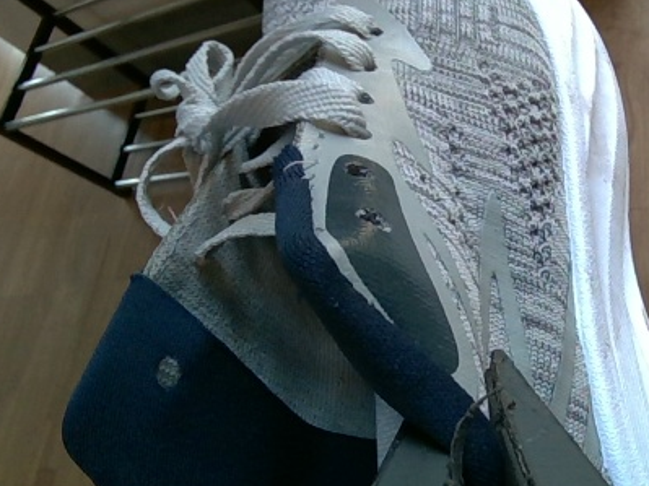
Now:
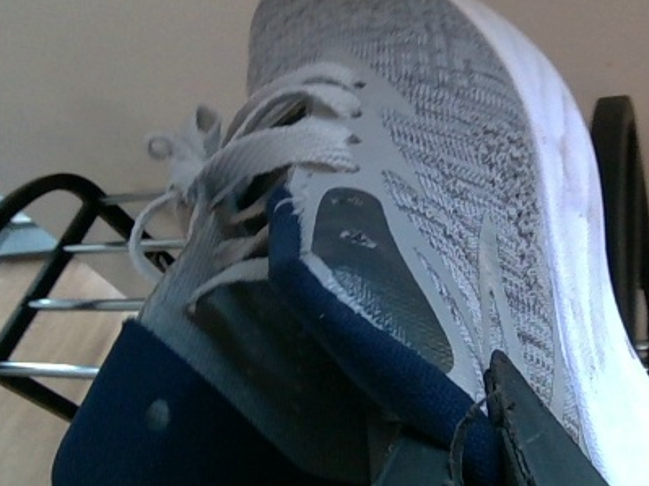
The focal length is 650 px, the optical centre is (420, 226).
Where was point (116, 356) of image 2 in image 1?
on the gripper
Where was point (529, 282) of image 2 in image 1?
moved
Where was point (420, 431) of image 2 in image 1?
on the gripper
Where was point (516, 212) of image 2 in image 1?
moved
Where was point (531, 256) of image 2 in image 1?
moved
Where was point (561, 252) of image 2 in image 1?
moved
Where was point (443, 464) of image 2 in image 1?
on the gripper
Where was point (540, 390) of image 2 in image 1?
moved
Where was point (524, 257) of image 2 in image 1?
moved
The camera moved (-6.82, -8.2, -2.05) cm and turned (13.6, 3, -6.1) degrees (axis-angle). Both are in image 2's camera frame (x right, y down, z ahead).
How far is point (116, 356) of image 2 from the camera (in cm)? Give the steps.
Same point in image 1: it moves with the camera, so can't triangulate
Depth by eye ≈ 12.6 cm
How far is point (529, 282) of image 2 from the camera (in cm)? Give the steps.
Same point in image 1: it moved, so can't triangulate
Depth by eye ≈ 13.1 cm
